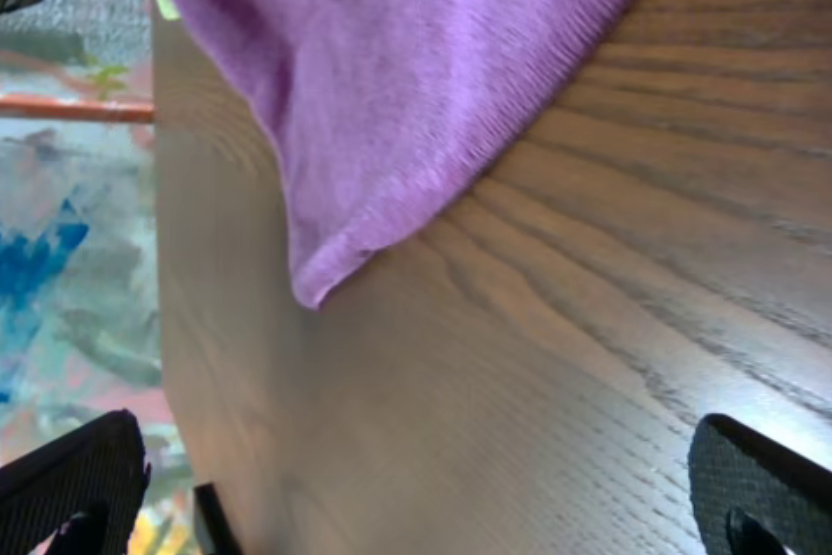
fingertip line-up move for the mauve cloth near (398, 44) (mm; use signs: + is right and down) = [-6, -51]
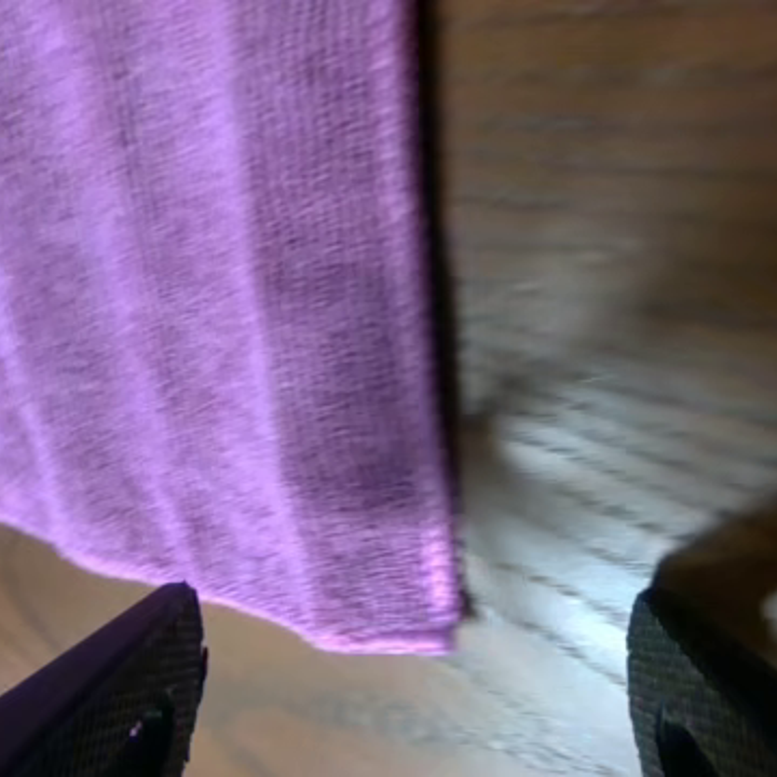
fingertip line-up move for the mauve cloth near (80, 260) (mm; count right and down as positive) = [-69, -35]
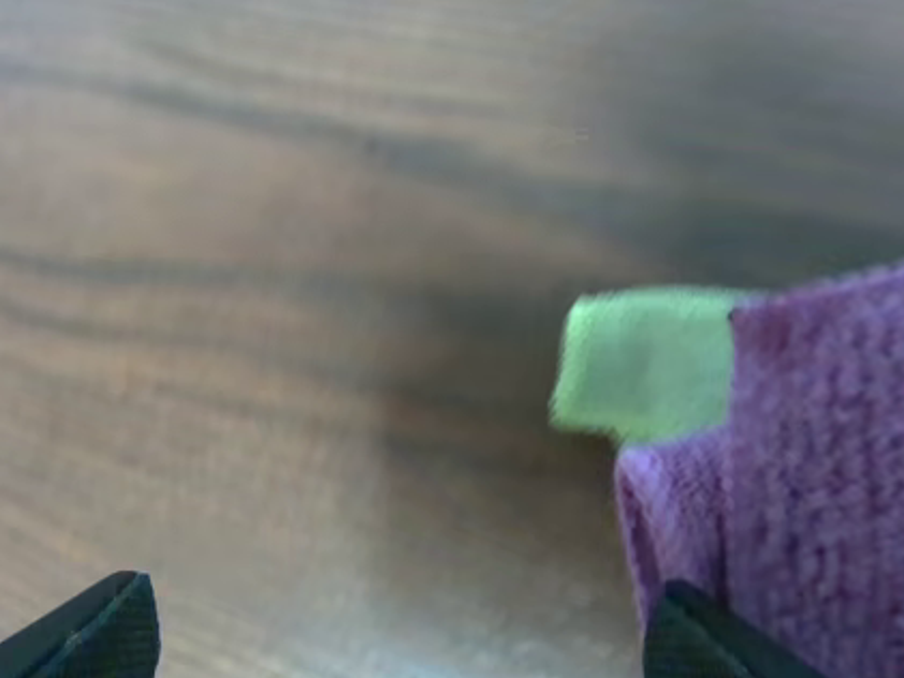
fingertip line-up move for the mauve cloth near (866, 513) (mm; positive means right and down) = [61, -17]
